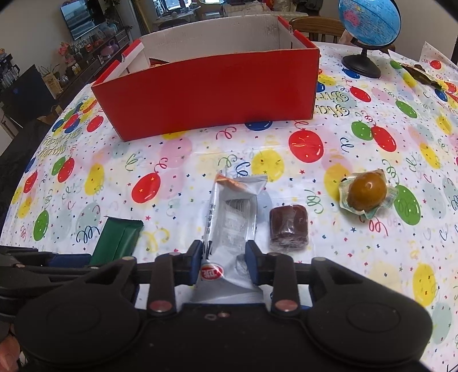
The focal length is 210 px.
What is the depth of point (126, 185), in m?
0.245
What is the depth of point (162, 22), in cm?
230.7
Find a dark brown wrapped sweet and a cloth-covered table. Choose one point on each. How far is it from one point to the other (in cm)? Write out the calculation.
Dark brown wrapped sweet: at (289, 227), depth ~ 16.5 cm
Cloth-covered table: at (315, 142), depth ~ 23.7 cm
Offset in the image plane ~ 10.6 cm
Depth offset = 23.7 - 16.5 = 7.2 cm
Distance = sqrt(offset in the image plane**2 + depth offset**2) = sqrt(10.6**2 + 7.2**2) = 12.8 cm
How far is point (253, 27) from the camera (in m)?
0.305
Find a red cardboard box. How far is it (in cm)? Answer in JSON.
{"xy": [208, 88], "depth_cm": 22.0}
